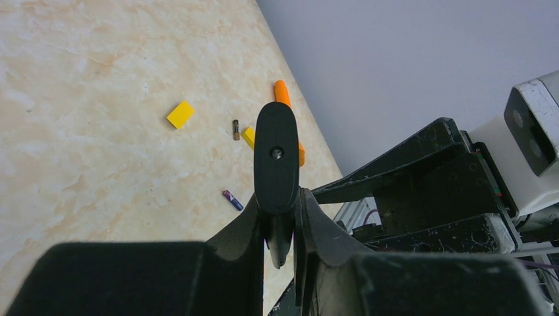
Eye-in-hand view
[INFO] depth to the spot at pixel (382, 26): 74.2 centimetres
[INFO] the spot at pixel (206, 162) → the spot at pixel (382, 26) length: 58.8 centimetres
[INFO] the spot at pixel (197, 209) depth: 42.9 centimetres
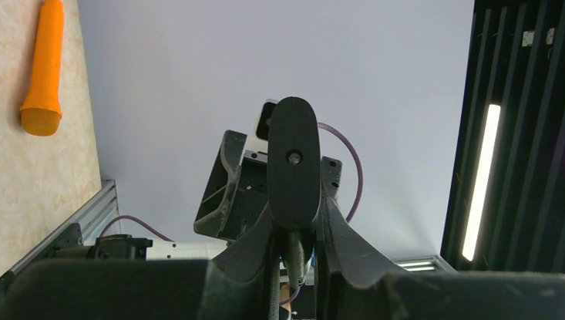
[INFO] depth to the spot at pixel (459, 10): 82.7 centimetres
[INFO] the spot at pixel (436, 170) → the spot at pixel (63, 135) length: 91.0 centimetres
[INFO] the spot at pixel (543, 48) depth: 184.4 centimetres
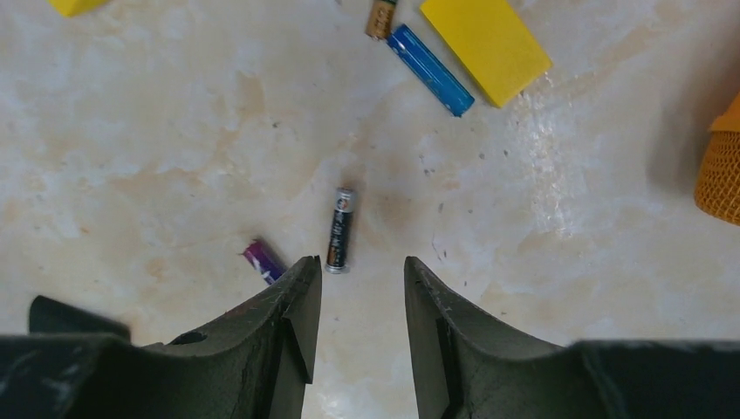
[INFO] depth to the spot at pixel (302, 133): 17.4 centimetres
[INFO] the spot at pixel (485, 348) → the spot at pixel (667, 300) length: 16.3 centimetres
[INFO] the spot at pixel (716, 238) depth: 16.2 centimetres
